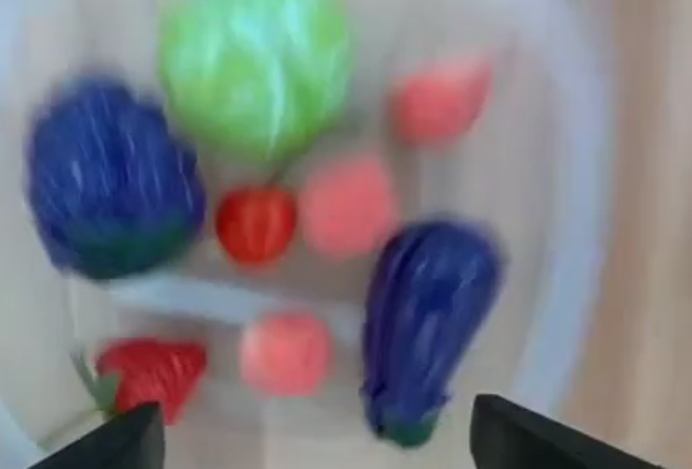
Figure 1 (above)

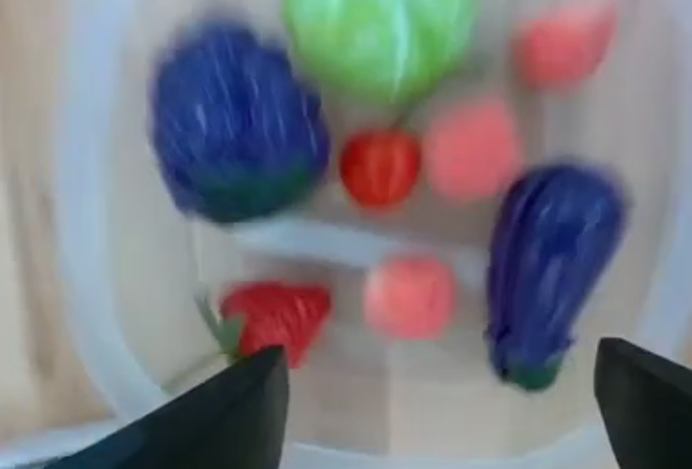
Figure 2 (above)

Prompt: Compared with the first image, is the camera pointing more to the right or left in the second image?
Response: left

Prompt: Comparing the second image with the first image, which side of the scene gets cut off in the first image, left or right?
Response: left

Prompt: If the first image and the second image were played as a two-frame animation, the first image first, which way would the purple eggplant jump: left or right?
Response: right

